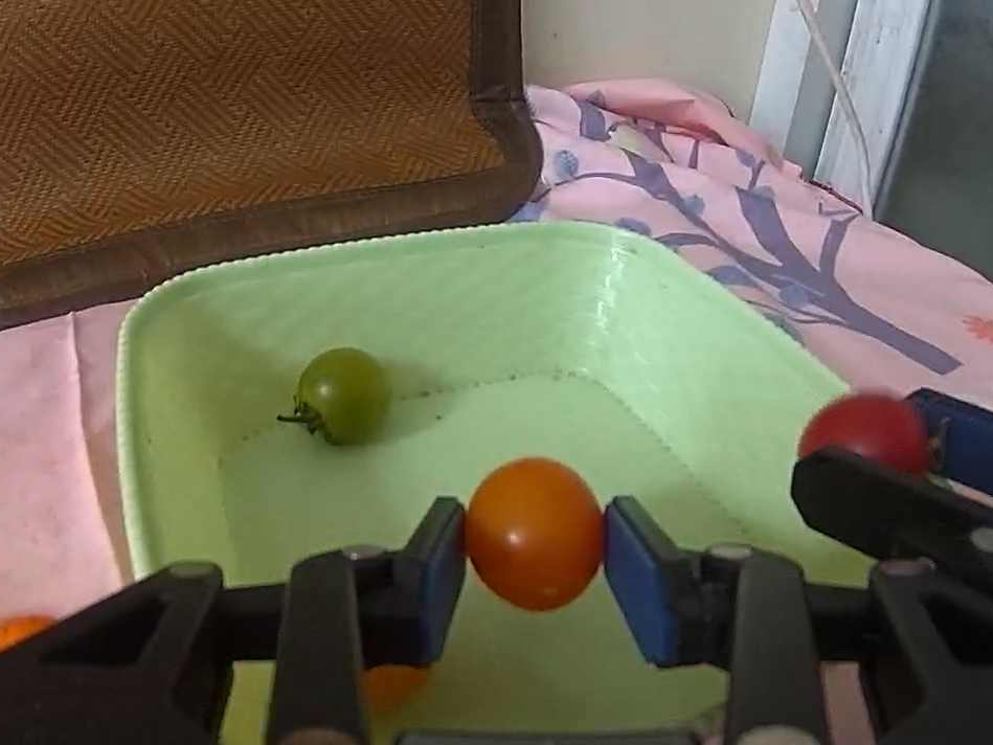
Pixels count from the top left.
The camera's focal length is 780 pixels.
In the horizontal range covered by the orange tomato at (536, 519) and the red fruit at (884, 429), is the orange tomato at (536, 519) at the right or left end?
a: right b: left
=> b
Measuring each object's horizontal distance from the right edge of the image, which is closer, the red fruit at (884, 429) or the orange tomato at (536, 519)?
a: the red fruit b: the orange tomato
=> a
